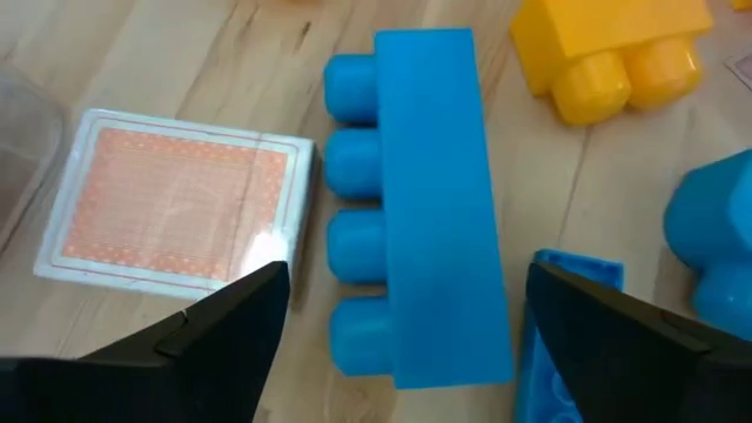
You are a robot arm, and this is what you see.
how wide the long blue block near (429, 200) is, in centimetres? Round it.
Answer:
6 centimetres
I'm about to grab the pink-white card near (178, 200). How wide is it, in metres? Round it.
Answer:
0.07 metres
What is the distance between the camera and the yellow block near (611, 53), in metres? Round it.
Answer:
0.15 metres
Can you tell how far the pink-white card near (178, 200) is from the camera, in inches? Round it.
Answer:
5 inches
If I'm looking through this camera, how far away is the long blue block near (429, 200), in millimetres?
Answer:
132 millimetres
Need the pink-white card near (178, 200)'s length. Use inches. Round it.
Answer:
4 inches
